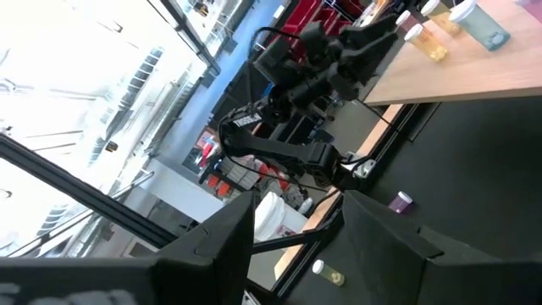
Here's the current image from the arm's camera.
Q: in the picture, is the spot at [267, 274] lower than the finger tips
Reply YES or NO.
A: YES
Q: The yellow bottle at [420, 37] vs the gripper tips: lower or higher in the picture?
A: higher
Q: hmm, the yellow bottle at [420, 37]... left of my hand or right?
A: right
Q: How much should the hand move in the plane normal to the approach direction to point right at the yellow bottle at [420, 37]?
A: 20.5cm right, 7.6cm up
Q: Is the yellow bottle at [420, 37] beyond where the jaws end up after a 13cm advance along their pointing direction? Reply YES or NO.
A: YES
